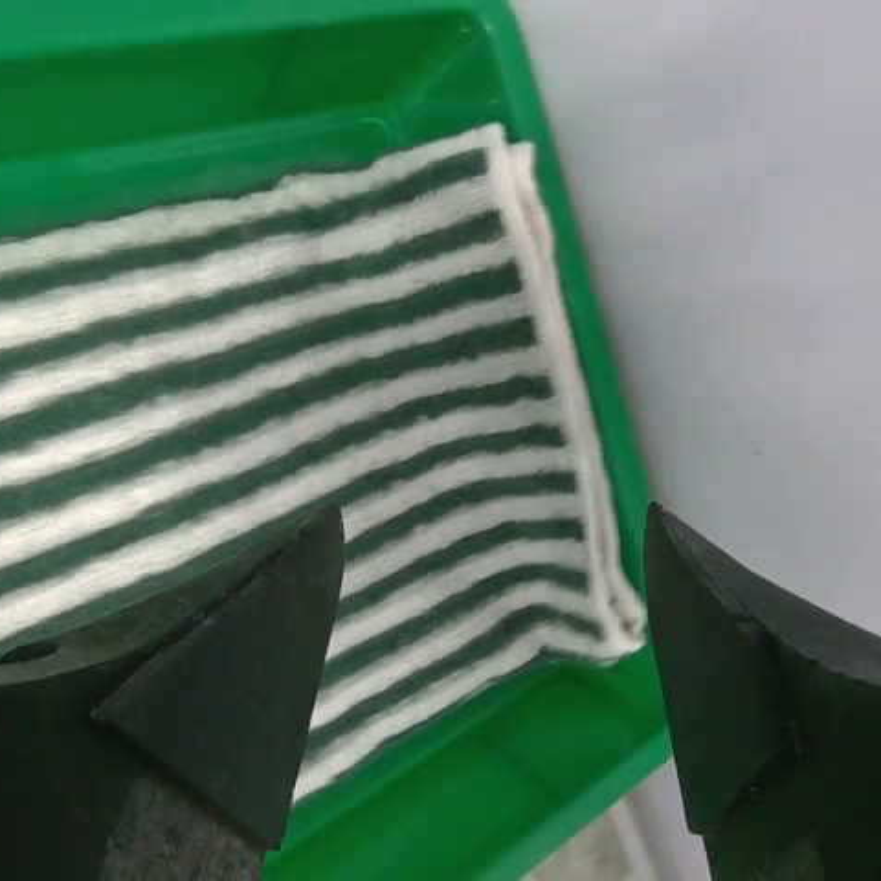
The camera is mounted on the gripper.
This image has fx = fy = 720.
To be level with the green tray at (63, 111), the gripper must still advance 0.081 m.
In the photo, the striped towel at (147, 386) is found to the left of the gripper.
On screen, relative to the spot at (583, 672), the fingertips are higher.
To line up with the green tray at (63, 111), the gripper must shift left.
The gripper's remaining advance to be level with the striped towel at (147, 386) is 0.048 m.
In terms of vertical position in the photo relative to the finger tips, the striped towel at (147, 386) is further up.
